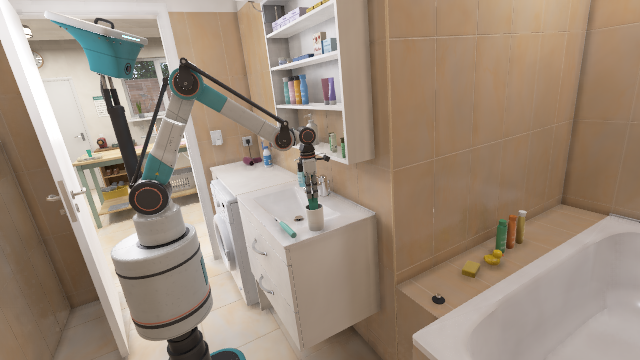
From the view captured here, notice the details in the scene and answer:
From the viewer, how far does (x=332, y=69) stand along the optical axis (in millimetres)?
1462

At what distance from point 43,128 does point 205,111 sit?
3.950ft

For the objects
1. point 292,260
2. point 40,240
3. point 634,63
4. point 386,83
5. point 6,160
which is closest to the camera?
point 386,83

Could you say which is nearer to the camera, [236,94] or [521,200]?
[236,94]

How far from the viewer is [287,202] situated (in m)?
1.833

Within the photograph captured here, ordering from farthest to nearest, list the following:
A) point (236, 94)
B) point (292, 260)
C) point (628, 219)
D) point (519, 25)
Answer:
point (628, 219), point (519, 25), point (292, 260), point (236, 94)

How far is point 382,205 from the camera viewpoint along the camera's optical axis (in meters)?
1.371

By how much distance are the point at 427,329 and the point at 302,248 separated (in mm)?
569

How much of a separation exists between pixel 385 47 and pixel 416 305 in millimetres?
1066

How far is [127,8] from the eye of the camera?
7.127 feet

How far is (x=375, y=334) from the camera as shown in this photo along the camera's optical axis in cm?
170.9

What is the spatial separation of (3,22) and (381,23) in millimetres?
1632

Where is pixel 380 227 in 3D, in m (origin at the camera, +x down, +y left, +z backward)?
(0.222, -0.282, -1.424)

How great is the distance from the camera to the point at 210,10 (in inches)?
95.71

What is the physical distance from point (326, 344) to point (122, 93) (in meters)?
6.026

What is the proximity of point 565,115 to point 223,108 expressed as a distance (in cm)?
197.2

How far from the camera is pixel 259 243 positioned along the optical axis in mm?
1630

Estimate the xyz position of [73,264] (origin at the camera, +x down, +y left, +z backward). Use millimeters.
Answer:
(653, 1906, -2360)

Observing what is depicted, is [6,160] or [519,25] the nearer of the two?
[519,25]

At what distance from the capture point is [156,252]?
1050 mm

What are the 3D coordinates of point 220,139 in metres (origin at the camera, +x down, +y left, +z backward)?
(-0.354, 0.870, -2.669)

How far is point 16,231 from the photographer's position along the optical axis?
192.0 centimetres

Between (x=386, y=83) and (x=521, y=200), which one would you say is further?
(x=521, y=200)
